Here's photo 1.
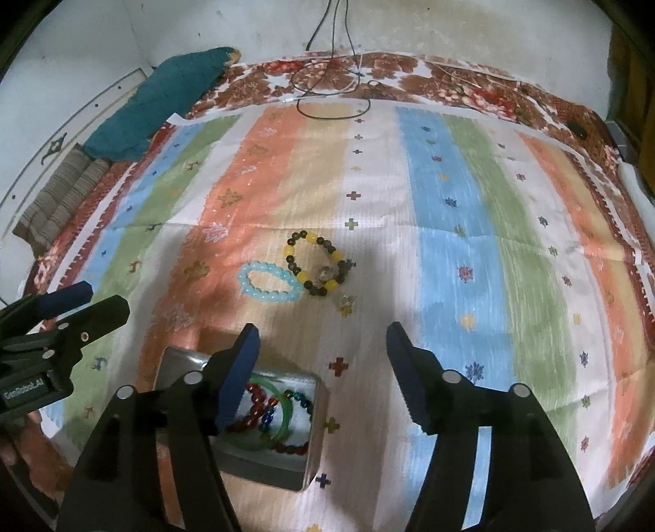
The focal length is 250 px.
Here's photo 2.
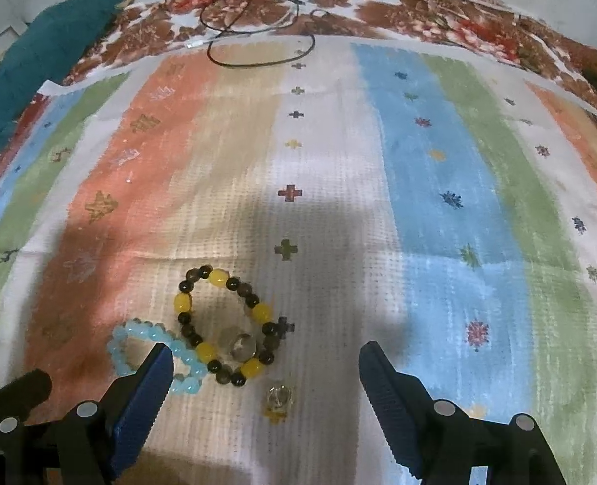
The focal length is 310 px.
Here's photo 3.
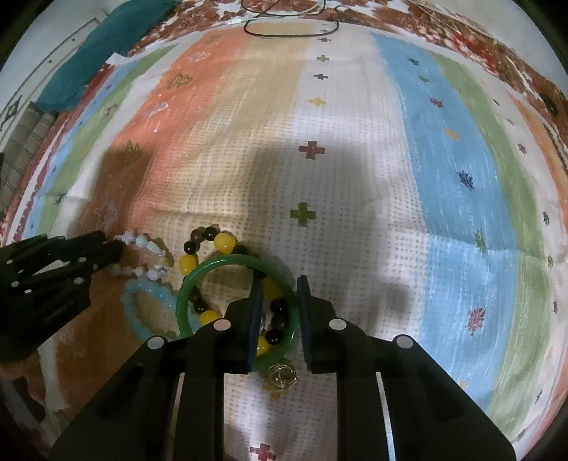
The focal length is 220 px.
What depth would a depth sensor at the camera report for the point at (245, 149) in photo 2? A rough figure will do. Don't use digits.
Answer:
Two hundred seventy-eight millimetres.
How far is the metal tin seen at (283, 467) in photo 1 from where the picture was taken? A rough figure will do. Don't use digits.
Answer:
One hundred seventy-two millimetres.
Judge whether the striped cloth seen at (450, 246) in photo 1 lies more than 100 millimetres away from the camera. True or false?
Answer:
True.
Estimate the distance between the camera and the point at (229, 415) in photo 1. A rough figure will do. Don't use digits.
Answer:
Seventy-one millimetres.
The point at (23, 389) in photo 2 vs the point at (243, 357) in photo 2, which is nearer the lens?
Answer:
The point at (23, 389) in photo 2.
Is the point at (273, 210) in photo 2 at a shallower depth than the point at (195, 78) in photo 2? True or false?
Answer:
True.
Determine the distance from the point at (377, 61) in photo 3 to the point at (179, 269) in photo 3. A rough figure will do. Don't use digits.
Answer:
Three hundred twenty millimetres.
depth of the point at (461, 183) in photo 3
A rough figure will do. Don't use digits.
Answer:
One hundred thirty-four millimetres.
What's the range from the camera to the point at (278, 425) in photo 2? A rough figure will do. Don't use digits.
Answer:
One hundred fifty-six millimetres.
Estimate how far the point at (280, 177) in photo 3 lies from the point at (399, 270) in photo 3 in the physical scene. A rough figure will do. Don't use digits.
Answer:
One hundred millimetres.
